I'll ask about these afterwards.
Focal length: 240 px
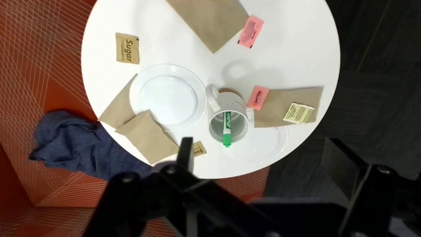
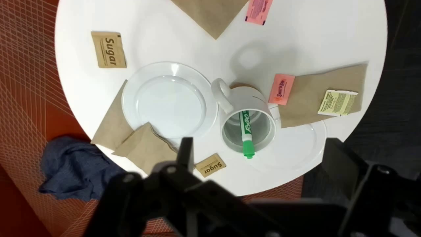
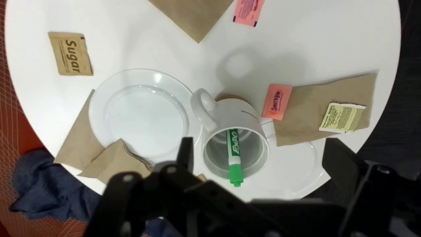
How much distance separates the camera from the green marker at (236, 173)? Its depth is about 0.32 meters.
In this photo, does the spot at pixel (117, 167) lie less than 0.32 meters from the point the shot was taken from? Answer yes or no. no
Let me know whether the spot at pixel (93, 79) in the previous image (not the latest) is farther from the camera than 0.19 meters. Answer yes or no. yes
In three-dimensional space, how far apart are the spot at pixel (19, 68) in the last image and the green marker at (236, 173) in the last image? Somewhere around 0.35 meters.
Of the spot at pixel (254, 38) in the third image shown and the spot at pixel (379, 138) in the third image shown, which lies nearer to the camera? The spot at pixel (254, 38) in the third image shown sits closer.
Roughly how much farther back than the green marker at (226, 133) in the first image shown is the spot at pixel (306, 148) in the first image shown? Roughly 1.14 meters.
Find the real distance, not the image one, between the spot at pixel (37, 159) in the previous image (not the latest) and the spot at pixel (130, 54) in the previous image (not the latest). Looks like 0.70 meters.
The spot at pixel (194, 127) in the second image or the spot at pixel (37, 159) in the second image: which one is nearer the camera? Looks like the spot at pixel (194, 127) in the second image.
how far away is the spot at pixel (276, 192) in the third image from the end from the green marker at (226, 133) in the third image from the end Just about 1.55 meters.
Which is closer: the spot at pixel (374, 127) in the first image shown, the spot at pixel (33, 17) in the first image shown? The spot at pixel (33, 17) in the first image shown is the nearer one.
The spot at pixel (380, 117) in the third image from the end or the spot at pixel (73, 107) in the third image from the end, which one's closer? The spot at pixel (73, 107) in the third image from the end is closest.
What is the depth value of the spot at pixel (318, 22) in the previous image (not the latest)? Approximately 0.41 meters.
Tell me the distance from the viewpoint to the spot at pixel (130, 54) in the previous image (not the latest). It's about 0.42 meters away.
